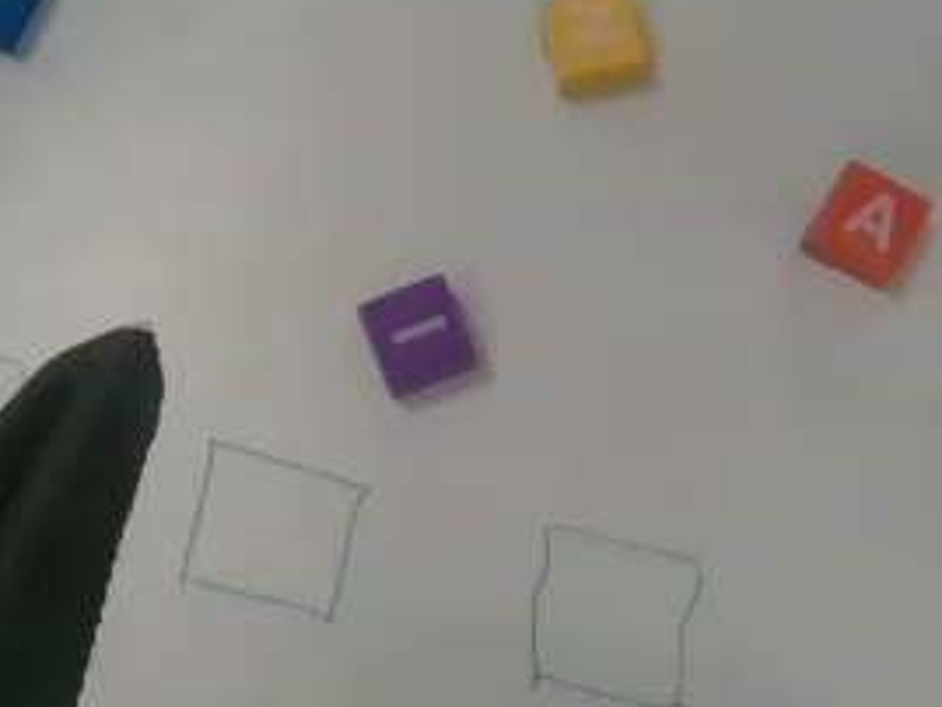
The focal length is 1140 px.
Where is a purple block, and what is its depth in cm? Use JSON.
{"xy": [414, 323], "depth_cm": 35.7}
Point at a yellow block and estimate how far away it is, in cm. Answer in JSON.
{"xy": [593, 29], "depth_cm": 37.3}
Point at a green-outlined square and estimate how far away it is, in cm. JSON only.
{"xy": [274, 512], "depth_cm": 36.3}
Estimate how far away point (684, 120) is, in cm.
38.5
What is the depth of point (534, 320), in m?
0.374
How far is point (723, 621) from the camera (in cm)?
35.8
